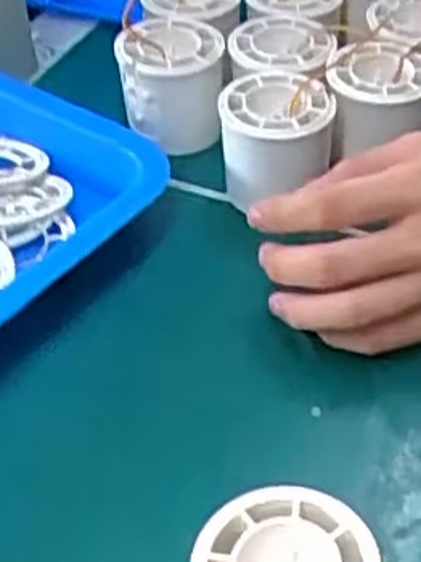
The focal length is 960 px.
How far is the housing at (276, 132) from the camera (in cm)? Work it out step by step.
Opposite edges: (246, 74), (246, 211)
True span ≈ 6.6 cm
Span in the image = 211 - 74 = 137 px
Depth = focal length · true span / span in the image = 960 · 6.6 / 137 = 46.2 cm
